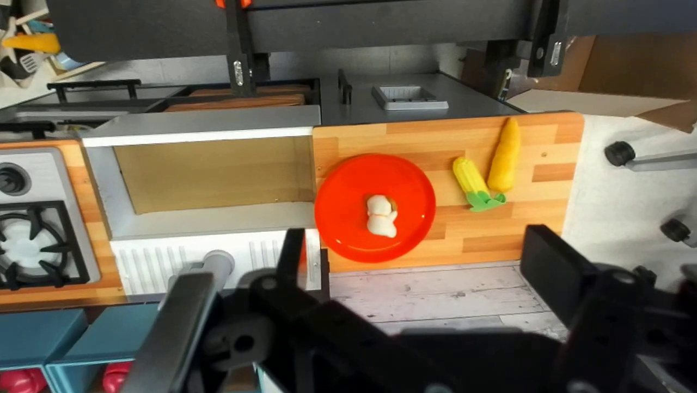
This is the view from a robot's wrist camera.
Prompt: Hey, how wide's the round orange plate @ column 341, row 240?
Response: 18.6 cm

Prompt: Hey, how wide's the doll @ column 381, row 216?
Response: 4.1 cm

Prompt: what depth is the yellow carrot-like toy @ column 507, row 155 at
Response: 56.6 cm

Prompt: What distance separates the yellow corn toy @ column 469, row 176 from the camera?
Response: 57.4 cm

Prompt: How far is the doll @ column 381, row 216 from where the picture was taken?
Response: 58.6 cm

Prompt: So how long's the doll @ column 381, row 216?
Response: 5.9 cm

